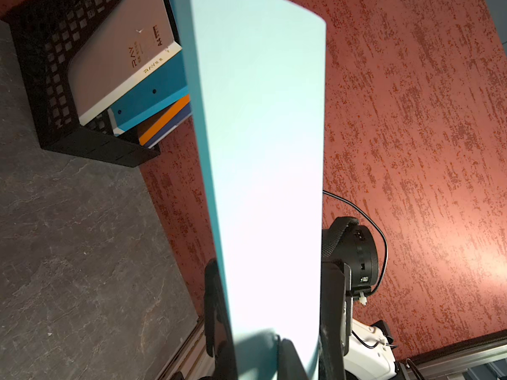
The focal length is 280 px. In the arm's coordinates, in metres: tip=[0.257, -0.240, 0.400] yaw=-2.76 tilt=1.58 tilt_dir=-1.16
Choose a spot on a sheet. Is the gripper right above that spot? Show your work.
Sheet: pixel (265, 140)
Where the gripper would land: (259, 355)
Gap right in the picture ≈ -0.060 m, after correcting for the viewing angle (in raw pixels, the point is right of the landing spot)
Gap up in the picture ≈ 0.004 m
Picture right, in the arm's axes = (cos(yaw), sin(yaw)) = (cos(-2.76), sin(-2.76)) = (-0.928, -0.372)
Picture up, in the arm's axes = (-sin(yaw), cos(yaw)) = (0.372, -0.928)
Move = gap right × picture right + gap up × picture up = -0.060 × (-0.928, -0.372) + 0.004 × (0.372, -0.928) = (0.057, 0.019) m
Goal = tip + move = (0.257, -0.240) + (0.057, 0.019) = (0.314, -0.221) m
Distance to move = √(0.057² + 0.019²) = 0.060 m
Lined up (within 0.02 m)? 0.060 ≥ 0.02, so no
